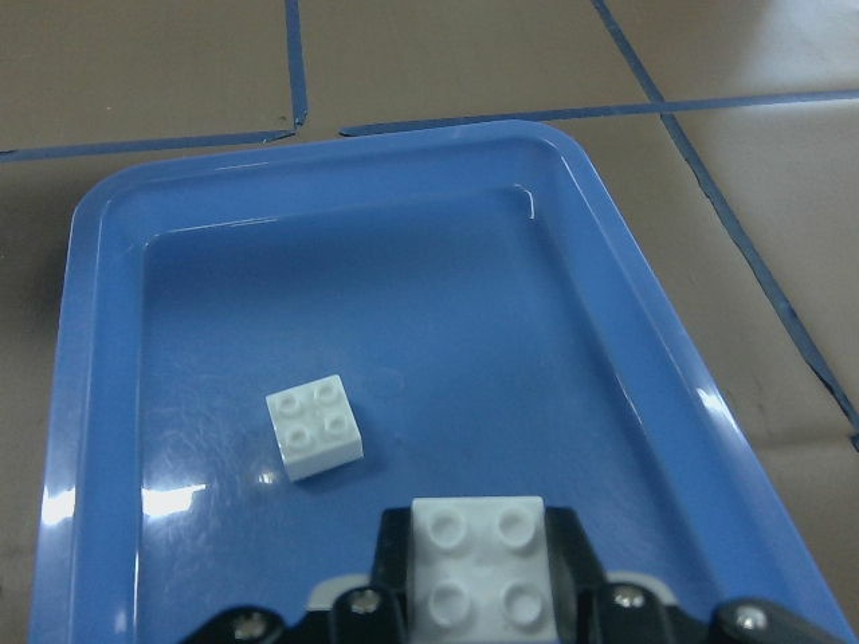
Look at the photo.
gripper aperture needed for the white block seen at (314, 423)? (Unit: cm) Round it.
About 3 cm.

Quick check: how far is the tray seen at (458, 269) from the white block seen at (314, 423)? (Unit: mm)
About 120 mm.

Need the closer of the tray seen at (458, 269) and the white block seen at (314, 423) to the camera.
The white block.

